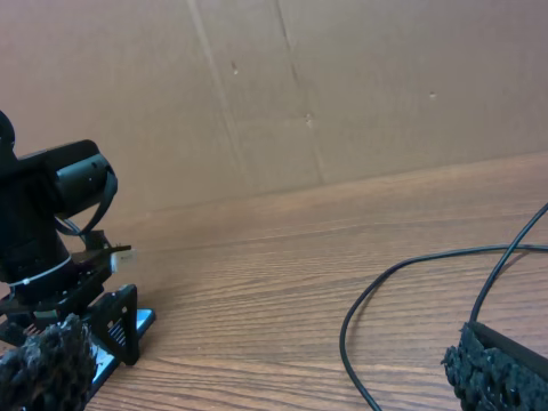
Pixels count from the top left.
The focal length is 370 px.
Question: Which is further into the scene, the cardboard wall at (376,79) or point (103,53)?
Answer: Point (103,53) is the farther one.

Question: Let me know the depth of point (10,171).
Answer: About 32.0 centimetres from the camera.

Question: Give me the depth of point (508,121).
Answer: 51.6 centimetres or so.

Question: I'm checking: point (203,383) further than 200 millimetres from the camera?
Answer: Yes

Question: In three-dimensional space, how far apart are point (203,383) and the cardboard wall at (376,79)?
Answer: Around 46.2 centimetres, point to point.

